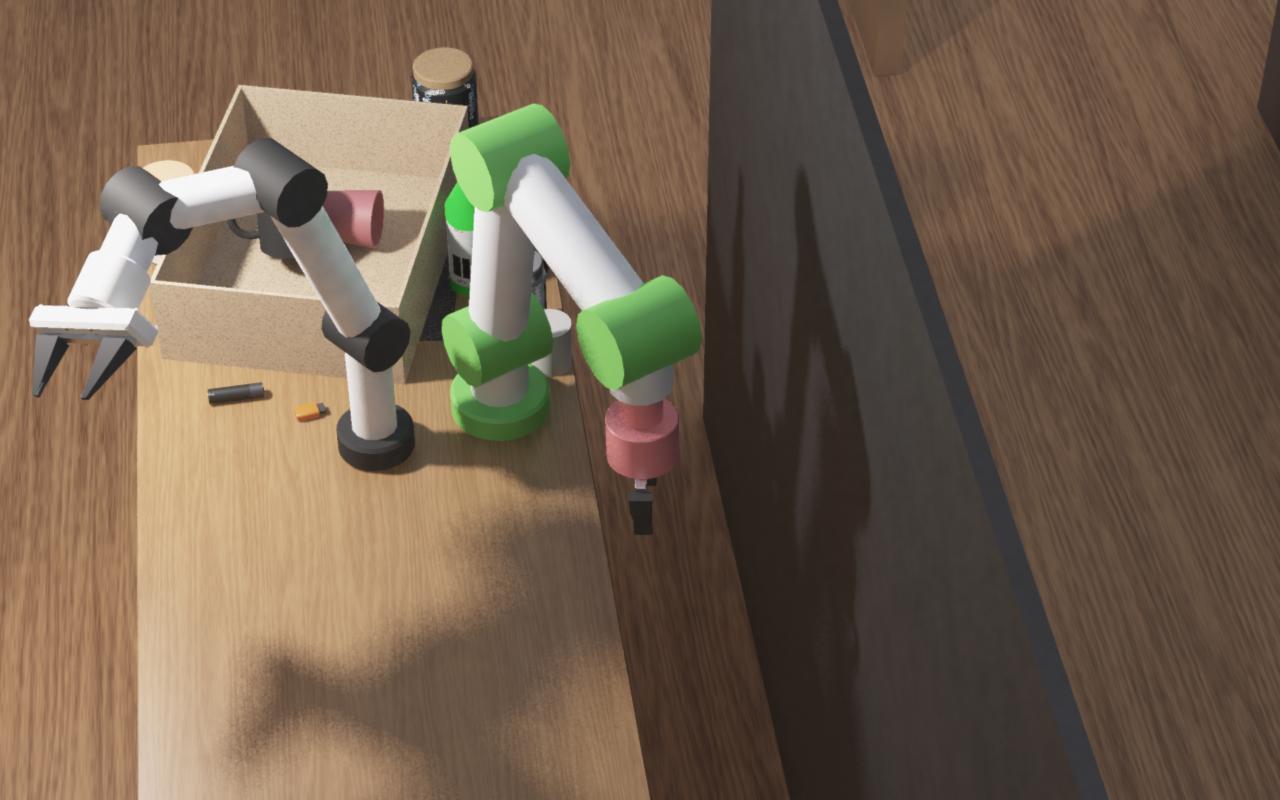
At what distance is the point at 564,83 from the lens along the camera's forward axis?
4674 mm

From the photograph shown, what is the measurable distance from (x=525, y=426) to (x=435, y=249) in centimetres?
30.7

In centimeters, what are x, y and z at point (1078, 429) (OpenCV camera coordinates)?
(65.8, 4.4, 402.1)

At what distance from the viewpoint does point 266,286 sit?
10.926ft

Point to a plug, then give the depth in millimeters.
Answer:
(309, 411), 3149 millimeters

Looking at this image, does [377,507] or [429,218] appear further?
[429,218]

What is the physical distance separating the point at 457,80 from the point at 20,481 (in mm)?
987

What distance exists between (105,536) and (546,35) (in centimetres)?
139.1

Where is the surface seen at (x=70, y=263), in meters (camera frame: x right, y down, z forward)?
(-0.917, -0.220, 4.312)

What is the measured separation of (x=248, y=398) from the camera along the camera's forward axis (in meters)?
3.17

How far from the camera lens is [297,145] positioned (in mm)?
3492

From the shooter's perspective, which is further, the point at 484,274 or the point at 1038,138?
the point at 1038,138

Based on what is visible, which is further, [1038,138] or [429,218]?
[1038,138]

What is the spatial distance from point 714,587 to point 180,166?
3.227ft

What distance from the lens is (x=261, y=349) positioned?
319.9cm

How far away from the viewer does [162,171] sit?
332.5cm

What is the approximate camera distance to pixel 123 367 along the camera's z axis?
4.13m

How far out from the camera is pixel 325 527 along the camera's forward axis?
3.02 meters
